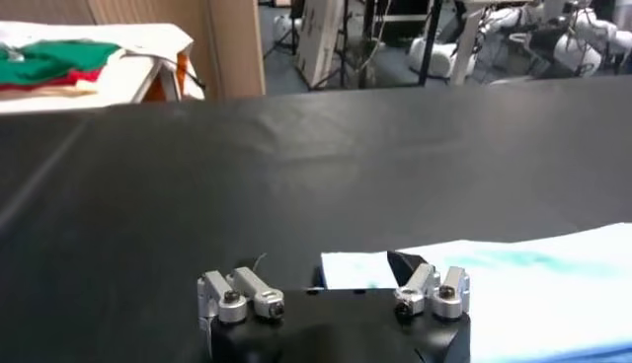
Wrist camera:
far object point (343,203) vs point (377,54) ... point (377,54)
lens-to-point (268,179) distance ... 14.0 inches
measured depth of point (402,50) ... 136.3 inches
